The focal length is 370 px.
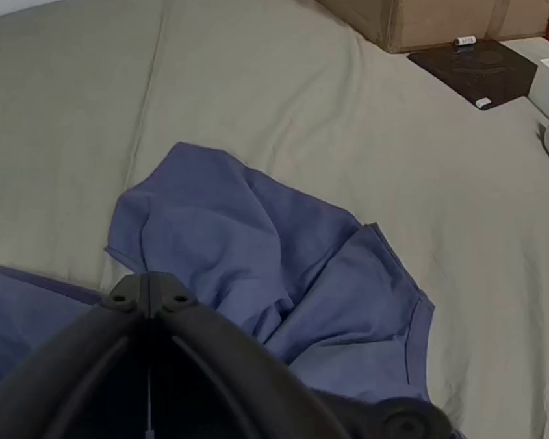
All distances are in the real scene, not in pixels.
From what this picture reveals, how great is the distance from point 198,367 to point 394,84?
1.655 feet

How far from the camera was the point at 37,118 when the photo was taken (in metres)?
0.40

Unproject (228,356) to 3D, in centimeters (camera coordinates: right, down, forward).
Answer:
(-0.8, 2.9, 7.6)

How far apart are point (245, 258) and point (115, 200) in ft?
0.46

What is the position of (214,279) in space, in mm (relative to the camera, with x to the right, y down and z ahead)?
(-44, 47, 287)

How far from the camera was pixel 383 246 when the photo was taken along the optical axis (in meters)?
0.32

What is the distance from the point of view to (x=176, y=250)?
0.30 meters

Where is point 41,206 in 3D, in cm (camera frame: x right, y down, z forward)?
(-22.8, -0.5, 31.8)

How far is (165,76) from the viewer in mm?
476

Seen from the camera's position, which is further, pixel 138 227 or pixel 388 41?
pixel 388 41

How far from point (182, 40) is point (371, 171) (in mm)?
385

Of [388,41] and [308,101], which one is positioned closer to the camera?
[308,101]

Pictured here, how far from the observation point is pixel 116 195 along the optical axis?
0.34m

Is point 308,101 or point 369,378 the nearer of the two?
point 369,378

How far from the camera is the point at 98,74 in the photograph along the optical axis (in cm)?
47.4

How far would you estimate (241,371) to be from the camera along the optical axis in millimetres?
72

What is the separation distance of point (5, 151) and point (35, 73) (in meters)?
0.20

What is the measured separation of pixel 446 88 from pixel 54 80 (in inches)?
23.48

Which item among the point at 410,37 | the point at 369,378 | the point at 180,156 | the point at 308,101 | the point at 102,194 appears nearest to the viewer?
the point at 369,378

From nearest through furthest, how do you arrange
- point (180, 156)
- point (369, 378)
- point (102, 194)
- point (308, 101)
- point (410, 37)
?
point (369, 378), point (102, 194), point (180, 156), point (308, 101), point (410, 37)

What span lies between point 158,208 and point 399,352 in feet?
0.77

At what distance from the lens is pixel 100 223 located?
31.4cm

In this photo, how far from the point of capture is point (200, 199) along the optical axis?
0.33 m
